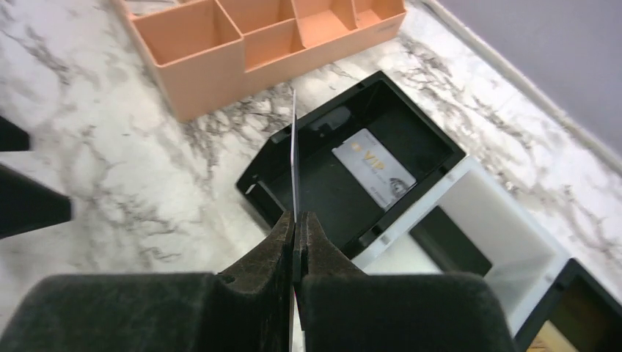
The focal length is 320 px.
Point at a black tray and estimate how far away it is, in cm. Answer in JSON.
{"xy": [374, 108], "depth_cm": 35.0}
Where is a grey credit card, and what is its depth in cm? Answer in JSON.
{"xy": [364, 155], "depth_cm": 36.4}
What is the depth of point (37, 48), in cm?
36.0
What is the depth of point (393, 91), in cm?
31.3
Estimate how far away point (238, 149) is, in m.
0.348
